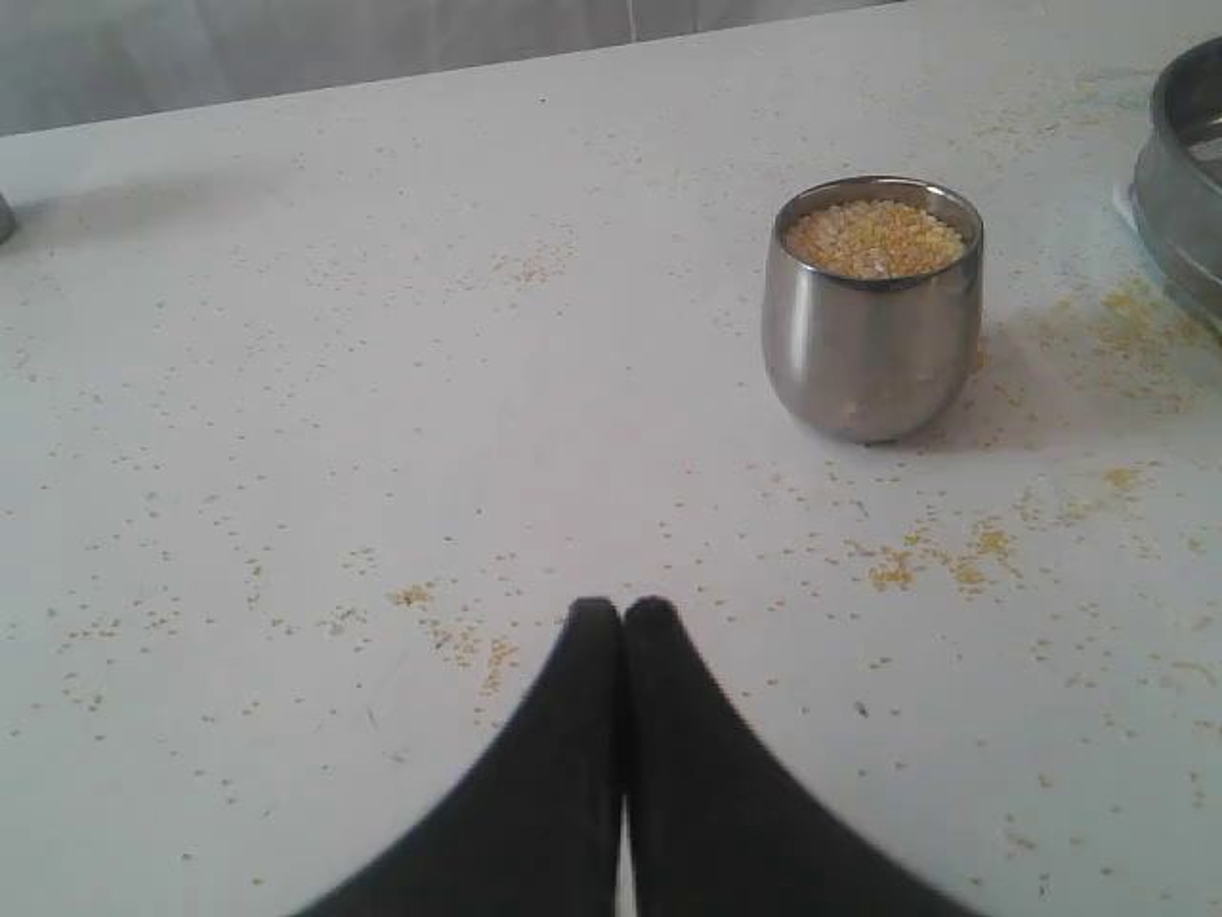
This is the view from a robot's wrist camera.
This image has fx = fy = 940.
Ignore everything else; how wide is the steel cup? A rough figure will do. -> About 3 inches across.
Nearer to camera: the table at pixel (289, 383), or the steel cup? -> I'd say the steel cup.
